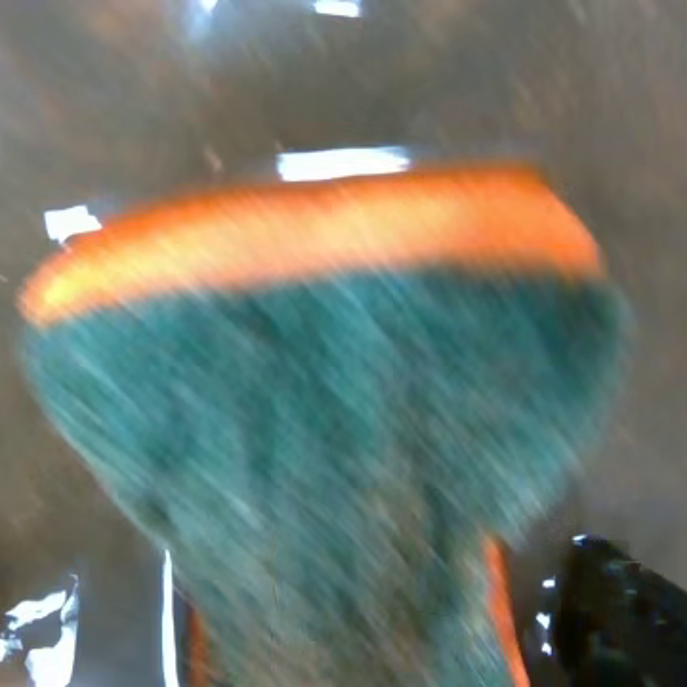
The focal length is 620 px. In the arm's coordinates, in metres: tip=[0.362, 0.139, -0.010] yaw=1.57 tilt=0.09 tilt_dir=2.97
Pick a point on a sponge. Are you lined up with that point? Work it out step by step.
Sponge: at (323, 352)
Going straight down, the gripper lands at: (266, 564)
Error right in the image ≈ 0.006 m
Error up in the image ≈ 0.040 m
Image right, in the arm's axes = (cos(yaw), sin(yaw)) = (cos(1.57), sin(1.57)) = (0.001, 1.000)
Image up, in the arm's axes = (-sin(yaw), cos(yaw)) = (-1.000, 0.001)
Move = error right · image right + error up · image up = 0.006 · (0.001, 1.000) + 0.040 · (-1.000, 0.001) = (-0.040, 0.006) m
New position = tip + move = (0.362, 0.139) + (-0.040, 0.006) = (0.322, 0.145) m
Length of the move = √((-0.040)² + 0.006²) = 0.040 m
Lined up (within 0.02 m)? 0.040 ≥ 0.02, so no
